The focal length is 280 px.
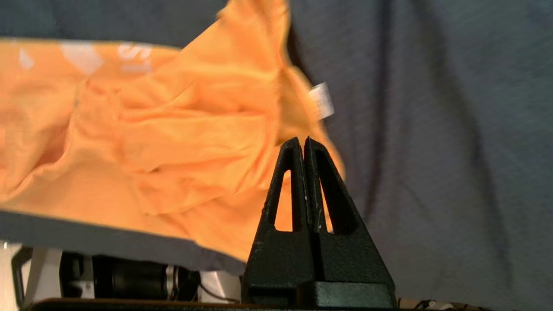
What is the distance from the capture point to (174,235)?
0.263m

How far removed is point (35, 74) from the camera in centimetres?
23.6

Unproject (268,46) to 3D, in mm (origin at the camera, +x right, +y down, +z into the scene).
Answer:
(-6, -74, 188)

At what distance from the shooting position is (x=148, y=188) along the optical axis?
0.798 ft

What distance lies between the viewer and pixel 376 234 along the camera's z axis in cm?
25.9

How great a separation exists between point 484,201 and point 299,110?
0.630ft

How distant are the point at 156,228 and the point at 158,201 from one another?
3.6 centimetres

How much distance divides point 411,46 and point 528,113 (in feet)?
0.389

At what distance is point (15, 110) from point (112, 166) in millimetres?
86

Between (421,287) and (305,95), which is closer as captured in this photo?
(305,95)

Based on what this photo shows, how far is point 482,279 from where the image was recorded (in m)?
0.277

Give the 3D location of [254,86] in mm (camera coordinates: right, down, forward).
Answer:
(-16, -49, 195)

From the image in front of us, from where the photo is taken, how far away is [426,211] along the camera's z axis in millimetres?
254

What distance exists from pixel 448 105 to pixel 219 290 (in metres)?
0.648

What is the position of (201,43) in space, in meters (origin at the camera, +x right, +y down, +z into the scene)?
(-0.053, -0.080, 0.197)

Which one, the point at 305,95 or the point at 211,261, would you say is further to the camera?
the point at 211,261

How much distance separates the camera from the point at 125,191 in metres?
0.253

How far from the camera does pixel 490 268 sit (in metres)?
0.272

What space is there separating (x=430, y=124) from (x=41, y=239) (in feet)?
1.299

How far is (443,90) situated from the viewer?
0.769 ft
